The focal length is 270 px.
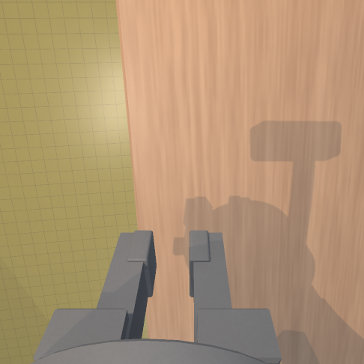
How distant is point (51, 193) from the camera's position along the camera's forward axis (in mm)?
1146

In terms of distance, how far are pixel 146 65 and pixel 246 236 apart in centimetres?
15.6

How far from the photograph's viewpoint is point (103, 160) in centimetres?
113.6

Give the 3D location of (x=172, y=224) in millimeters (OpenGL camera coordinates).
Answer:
(-8, -35, -224)

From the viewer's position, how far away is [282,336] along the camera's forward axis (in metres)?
0.26

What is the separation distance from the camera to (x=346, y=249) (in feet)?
0.80

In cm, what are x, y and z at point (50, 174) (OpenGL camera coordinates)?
(-53.2, 3.1, -113.0)

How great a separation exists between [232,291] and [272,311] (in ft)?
0.15

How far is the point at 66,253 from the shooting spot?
1.20m

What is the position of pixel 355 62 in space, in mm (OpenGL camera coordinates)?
(134, 93, -210)

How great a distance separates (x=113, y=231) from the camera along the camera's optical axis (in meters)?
1.20

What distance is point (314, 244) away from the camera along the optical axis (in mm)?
239

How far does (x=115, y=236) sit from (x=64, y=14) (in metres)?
0.87

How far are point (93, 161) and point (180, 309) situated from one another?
3.222 ft

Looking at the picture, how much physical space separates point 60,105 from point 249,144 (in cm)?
104.4

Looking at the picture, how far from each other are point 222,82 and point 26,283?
52.89 inches

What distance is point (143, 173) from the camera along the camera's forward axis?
0.21 metres

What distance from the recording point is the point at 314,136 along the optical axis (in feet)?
0.72
